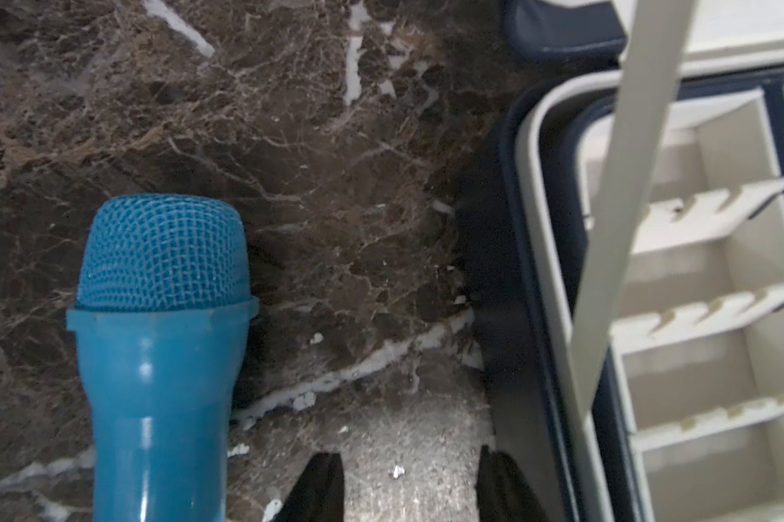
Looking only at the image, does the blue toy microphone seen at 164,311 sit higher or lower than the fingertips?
The blue toy microphone seen at 164,311 is higher in the image.

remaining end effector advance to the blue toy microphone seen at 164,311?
Still 1.1 inches.

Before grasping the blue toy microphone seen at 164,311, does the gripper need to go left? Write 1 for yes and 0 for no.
1

